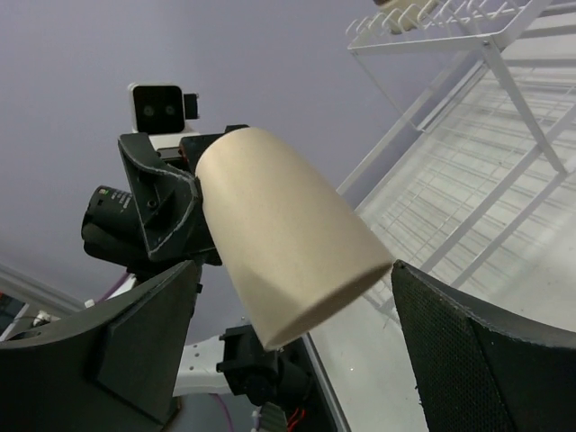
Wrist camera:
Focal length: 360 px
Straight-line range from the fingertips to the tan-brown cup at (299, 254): 0.6 cm.
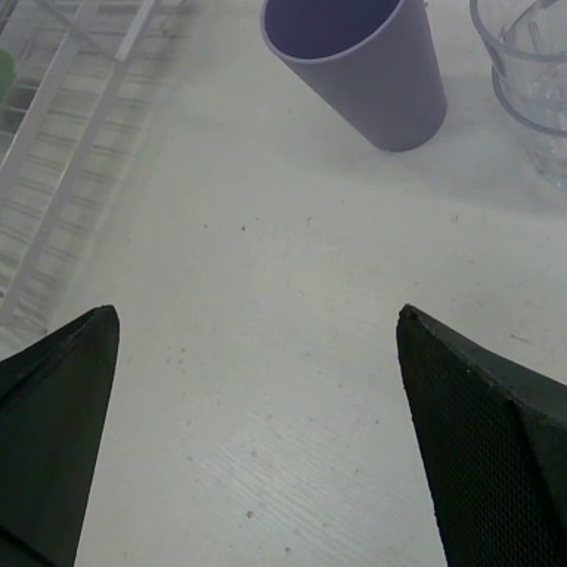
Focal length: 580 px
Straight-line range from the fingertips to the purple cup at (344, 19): 26.8 cm.
